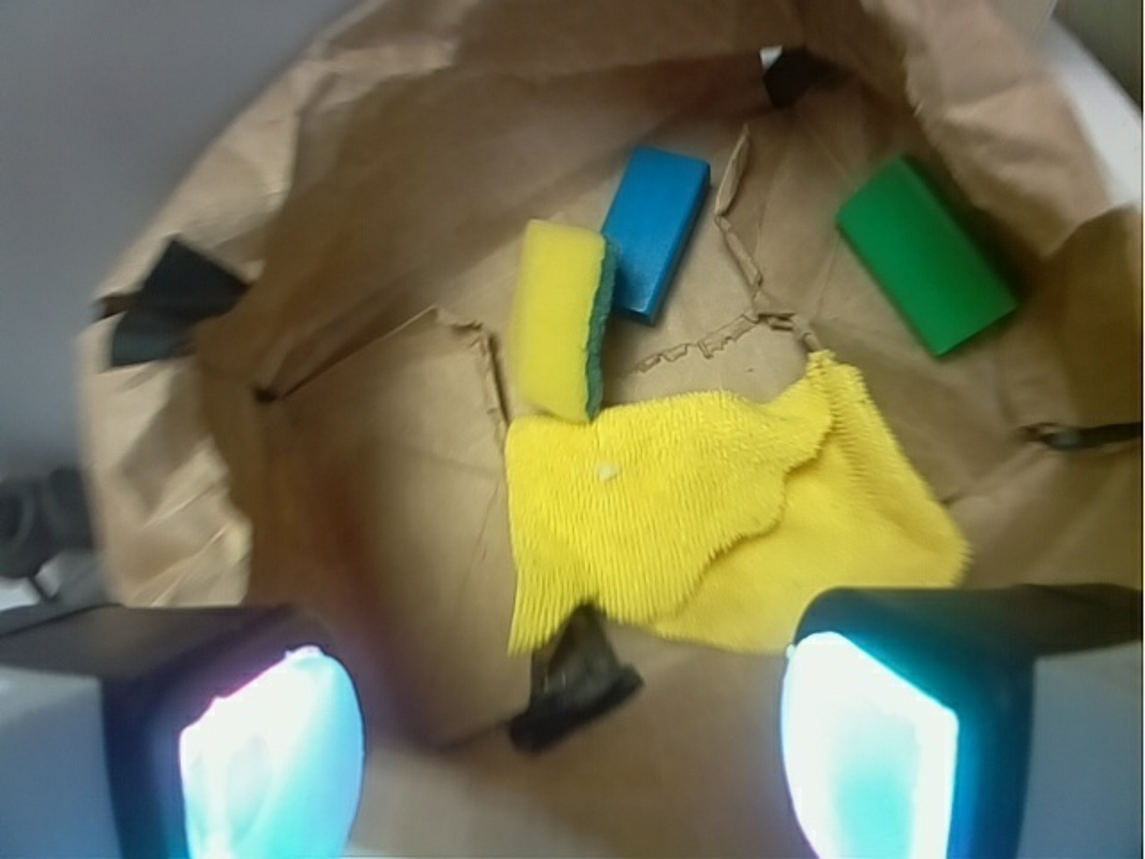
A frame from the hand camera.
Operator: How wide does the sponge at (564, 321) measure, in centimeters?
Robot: 3.2 cm
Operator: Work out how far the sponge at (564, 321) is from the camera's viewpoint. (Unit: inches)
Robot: 7.6 in
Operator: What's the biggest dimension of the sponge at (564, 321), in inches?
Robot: 2.5 in
